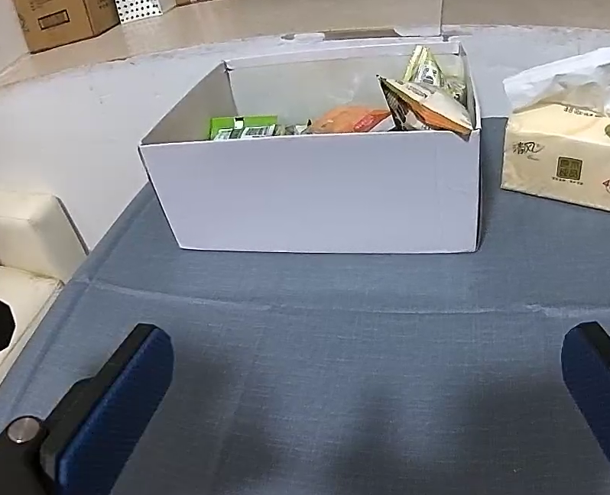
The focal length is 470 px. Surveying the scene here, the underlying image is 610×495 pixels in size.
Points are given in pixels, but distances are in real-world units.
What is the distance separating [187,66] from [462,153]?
17.10 inches

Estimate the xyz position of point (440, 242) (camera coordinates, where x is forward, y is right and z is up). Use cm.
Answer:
(38.2, 11.3, 0.3)

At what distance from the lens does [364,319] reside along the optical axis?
0.36m

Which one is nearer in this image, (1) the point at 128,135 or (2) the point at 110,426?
(2) the point at 110,426

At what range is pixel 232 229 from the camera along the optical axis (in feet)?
1.40

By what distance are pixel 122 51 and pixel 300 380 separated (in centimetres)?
60.0

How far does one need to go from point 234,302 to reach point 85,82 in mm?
505

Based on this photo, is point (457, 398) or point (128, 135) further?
point (128, 135)

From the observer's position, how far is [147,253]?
471 mm

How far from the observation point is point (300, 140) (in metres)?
0.34

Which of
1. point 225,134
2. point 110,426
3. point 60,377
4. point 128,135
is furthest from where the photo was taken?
point 128,135

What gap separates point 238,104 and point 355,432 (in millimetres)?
423

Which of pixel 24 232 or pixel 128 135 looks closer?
pixel 128 135

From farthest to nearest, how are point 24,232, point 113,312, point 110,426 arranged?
1. point 24,232
2. point 113,312
3. point 110,426

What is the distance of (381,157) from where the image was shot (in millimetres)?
339

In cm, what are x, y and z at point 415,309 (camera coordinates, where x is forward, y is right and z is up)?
(35.3, 8.4, -4.9)

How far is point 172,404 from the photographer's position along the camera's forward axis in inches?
12.97

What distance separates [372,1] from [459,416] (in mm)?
570

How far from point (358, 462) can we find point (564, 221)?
28.3 centimetres

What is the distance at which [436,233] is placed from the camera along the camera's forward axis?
0.38 meters

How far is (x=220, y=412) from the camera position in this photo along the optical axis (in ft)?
1.05

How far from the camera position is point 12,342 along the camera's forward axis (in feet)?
2.57

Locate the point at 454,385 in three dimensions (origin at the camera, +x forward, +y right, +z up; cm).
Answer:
(29.7, 9.8, -9.5)
